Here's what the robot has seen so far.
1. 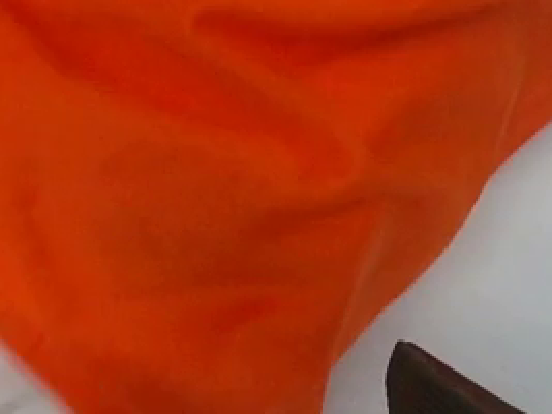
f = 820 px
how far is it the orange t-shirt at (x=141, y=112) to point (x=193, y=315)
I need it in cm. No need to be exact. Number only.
6
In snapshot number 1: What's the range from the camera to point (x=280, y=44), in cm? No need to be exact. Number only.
23
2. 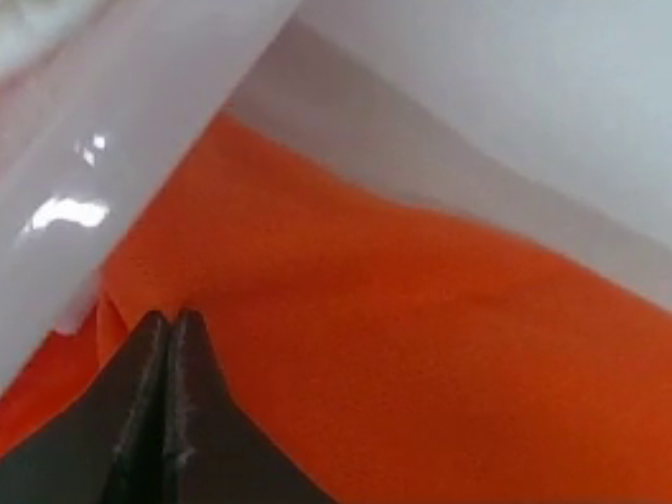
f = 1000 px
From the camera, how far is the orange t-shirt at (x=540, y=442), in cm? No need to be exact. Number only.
22
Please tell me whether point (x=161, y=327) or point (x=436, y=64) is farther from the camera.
point (x=436, y=64)
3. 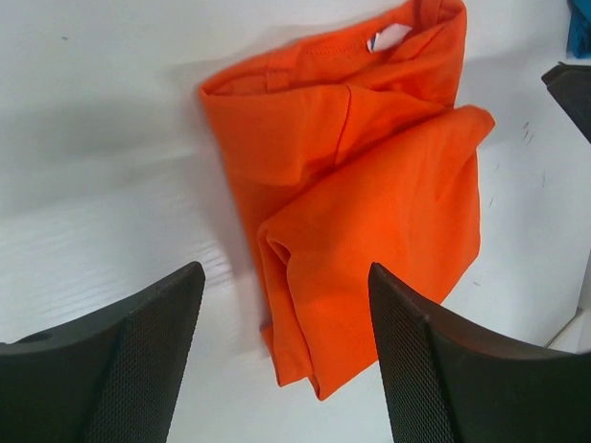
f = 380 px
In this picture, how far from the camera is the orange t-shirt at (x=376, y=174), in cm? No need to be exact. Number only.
21
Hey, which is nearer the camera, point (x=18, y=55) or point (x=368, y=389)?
point (x=18, y=55)
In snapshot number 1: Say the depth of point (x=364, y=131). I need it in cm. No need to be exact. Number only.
24
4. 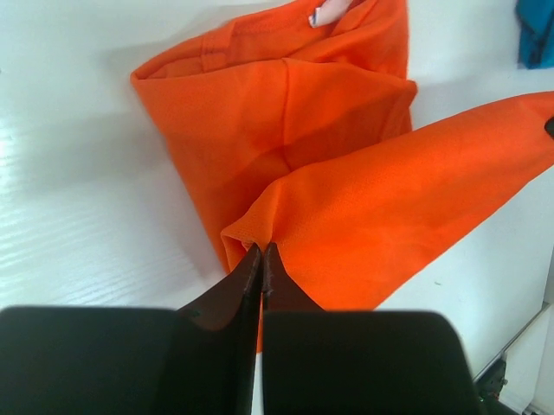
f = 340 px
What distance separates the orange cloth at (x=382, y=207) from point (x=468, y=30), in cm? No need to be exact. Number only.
26
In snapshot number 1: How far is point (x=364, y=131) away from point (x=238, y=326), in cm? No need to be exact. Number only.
7
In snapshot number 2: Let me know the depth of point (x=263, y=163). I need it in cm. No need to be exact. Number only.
21
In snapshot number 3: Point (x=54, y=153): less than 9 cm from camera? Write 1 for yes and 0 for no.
0
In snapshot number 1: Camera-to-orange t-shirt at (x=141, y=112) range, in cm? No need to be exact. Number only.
22
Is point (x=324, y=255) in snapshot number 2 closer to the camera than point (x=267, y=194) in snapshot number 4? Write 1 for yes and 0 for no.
0
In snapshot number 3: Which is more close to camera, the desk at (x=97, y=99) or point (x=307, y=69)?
desk at (x=97, y=99)
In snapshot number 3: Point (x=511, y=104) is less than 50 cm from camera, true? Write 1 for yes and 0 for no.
1
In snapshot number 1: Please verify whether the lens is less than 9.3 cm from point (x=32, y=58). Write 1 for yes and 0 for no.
0
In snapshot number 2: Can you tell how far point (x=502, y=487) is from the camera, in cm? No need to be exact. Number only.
22
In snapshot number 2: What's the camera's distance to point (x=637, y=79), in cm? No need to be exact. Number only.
23
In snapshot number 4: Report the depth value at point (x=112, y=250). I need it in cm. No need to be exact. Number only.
18
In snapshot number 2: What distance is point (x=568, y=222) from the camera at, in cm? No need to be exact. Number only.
23
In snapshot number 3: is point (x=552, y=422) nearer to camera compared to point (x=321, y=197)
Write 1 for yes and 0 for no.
1
